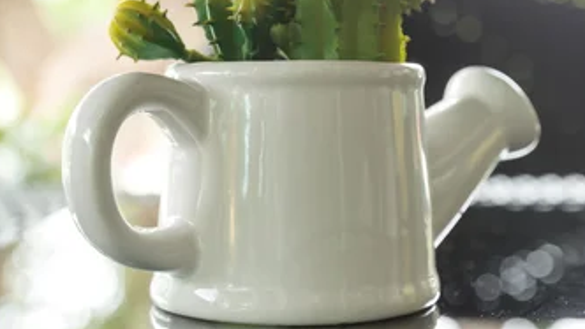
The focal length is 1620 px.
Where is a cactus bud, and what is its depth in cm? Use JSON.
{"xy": [147, 32], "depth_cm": 47.5}
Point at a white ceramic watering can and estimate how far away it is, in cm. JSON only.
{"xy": [296, 182], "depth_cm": 44.8}
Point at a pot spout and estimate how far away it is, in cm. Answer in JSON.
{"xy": [473, 138], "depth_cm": 52.6}
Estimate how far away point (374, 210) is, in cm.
45.2
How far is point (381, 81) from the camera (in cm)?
45.9
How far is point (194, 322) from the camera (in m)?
0.462
